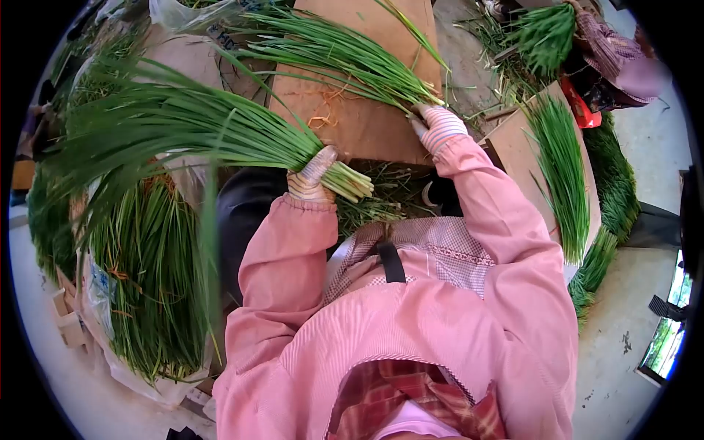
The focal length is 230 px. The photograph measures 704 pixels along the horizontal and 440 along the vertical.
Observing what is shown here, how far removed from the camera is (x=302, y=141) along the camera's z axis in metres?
0.267

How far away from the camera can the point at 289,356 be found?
17.7 cm

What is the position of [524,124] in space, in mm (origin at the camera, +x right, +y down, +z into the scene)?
(406, -235, 384)

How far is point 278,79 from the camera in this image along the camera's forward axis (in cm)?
35.8

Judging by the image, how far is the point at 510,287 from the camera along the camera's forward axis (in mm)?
217

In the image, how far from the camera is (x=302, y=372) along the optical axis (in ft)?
0.553

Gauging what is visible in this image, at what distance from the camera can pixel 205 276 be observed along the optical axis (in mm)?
344

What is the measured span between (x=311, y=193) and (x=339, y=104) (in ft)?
0.690

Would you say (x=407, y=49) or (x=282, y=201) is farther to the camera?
(x=407, y=49)

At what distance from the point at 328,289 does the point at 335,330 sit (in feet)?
0.496

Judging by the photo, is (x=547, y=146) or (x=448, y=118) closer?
(x=448, y=118)

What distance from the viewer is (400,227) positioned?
0.577 metres

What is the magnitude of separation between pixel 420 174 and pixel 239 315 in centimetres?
72.5

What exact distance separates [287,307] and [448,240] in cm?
32.4

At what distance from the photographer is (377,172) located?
76.8 cm

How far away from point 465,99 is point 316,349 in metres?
1.008

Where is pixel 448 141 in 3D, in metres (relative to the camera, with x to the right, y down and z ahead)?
(0.147, -0.129, 0.316)

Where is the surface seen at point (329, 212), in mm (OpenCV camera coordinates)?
(-35, -14, 312)

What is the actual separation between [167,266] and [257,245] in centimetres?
22.0

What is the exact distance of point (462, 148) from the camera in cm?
30.0
